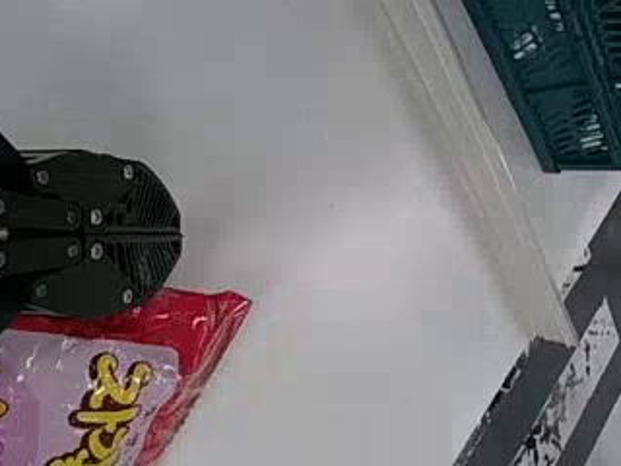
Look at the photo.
[INFO] proximity winner the spot at pixel (274, 367) vs the spot at pixel (379, 354): The spot at pixel (274, 367).
[INFO] proximity winner the spot at pixel (373, 53) vs the spot at pixel (451, 389): The spot at pixel (373, 53).
[INFO] proximity winner the spot at pixel (458, 364) vs the spot at pixel (191, 206): The spot at pixel (191, 206).
[INFO] the spot at pixel (515, 133) depth estimate: 0.370 m.
[INFO] the spot at pixel (274, 367) / the spot at pixel (373, 53) distance: 0.211 m.
